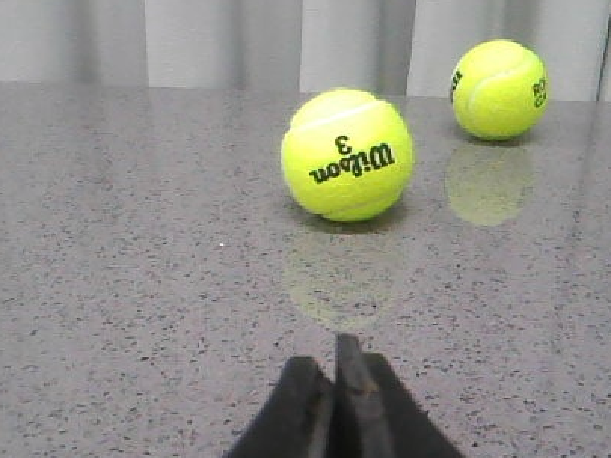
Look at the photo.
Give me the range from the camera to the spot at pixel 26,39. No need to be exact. 70 cm
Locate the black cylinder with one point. No black cylinder in view, so I can't say.
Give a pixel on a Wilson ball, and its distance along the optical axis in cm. 349,154, 37 cm
